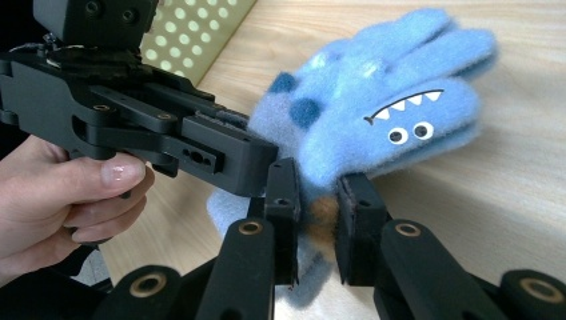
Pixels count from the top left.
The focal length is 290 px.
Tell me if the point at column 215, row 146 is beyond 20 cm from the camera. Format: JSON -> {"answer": false}
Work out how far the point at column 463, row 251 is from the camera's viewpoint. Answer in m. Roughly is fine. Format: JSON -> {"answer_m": 0.12}
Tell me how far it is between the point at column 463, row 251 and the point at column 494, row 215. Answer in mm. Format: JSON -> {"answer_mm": 19}
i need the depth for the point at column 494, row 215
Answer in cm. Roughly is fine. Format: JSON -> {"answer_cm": 12}
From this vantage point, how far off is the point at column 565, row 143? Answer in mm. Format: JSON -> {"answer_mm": 112}
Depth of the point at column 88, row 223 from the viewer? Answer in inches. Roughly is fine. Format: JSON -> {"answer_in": 7}
